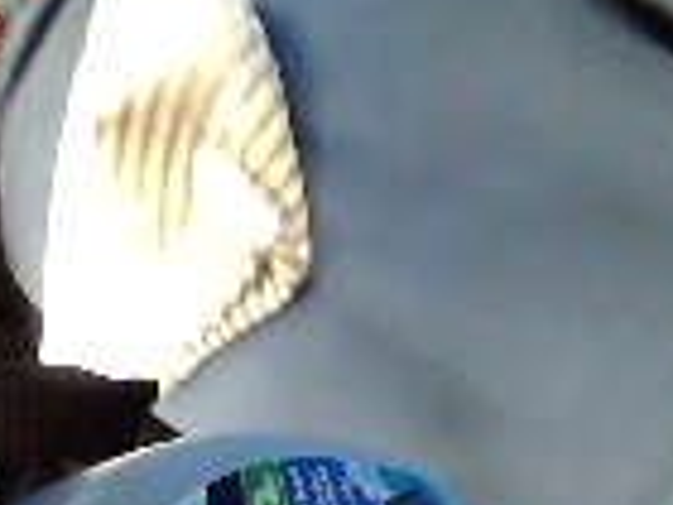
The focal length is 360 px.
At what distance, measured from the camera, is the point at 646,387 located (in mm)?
107

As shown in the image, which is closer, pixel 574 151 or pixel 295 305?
pixel 574 151

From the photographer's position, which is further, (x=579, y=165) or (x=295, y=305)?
(x=295, y=305)

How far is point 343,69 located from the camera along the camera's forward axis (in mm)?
141

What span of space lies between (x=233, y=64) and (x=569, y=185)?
13.7cm

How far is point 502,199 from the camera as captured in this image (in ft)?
0.41

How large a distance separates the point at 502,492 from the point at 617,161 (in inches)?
6.11

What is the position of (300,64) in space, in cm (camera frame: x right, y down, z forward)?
(-1.5, -7.9, 14.9)

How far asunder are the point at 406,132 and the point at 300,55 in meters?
0.06

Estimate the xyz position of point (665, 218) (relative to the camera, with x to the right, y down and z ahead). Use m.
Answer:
(0.113, -0.020, 0.099)

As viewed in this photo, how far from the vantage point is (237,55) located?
145 millimetres

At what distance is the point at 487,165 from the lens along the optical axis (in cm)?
12.5

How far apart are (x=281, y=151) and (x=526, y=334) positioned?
12.3cm

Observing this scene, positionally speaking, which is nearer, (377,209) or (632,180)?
(632,180)

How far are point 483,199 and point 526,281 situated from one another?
1.33 inches

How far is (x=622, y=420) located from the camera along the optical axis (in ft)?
0.36

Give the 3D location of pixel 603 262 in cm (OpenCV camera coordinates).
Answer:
(9.4, -0.2, 11.1)

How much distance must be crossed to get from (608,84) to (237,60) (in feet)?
0.45

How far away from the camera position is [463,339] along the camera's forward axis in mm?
137

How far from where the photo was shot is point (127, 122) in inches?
6.72

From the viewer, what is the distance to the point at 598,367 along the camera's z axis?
115 millimetres
